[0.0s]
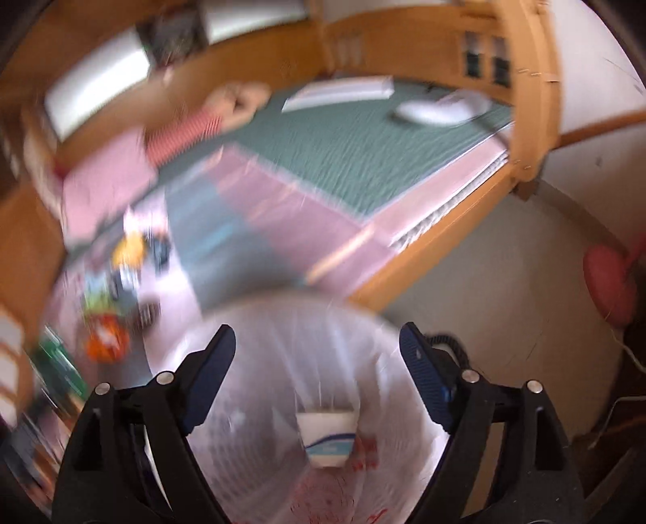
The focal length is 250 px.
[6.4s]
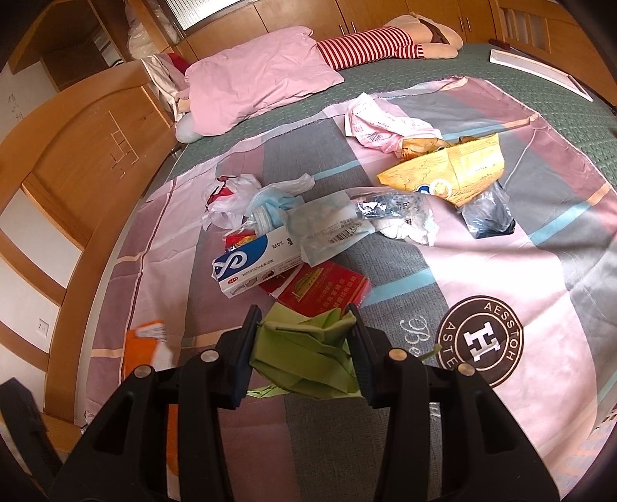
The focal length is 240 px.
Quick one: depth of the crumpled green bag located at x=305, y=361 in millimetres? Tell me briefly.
It's roughly 95 millimetres from the lens.
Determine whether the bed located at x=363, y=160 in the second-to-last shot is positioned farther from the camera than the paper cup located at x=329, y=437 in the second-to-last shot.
Yes.
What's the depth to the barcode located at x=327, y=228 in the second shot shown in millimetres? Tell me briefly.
Roughly 184 millimetres.
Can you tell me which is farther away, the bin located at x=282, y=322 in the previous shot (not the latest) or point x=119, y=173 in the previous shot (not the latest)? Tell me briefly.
Point x=119, y=173 in the previous shot (not the latest), I'd say.
